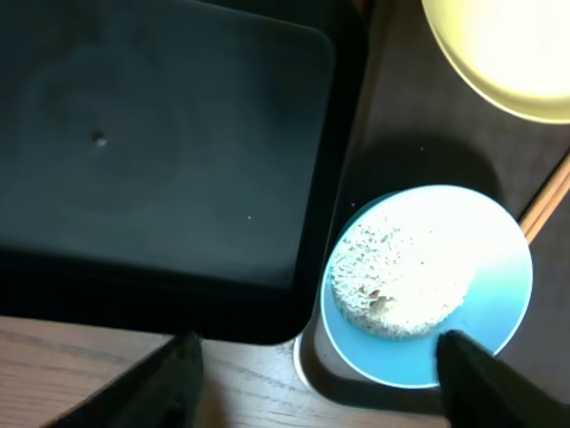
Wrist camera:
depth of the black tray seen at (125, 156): 0.230 m
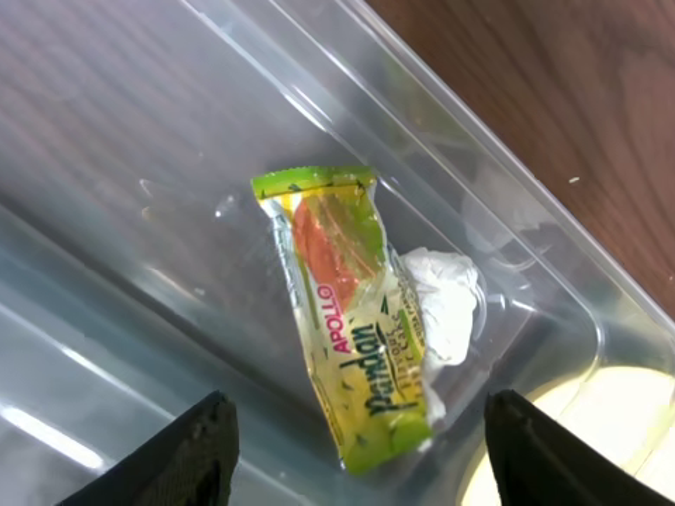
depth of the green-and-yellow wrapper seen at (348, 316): 0.200 m
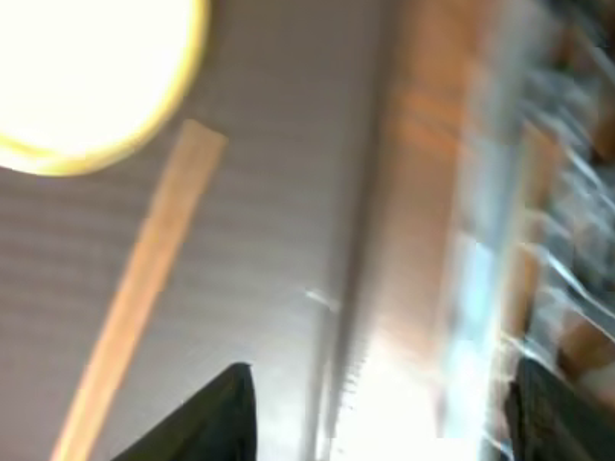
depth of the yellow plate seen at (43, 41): 0.312 m
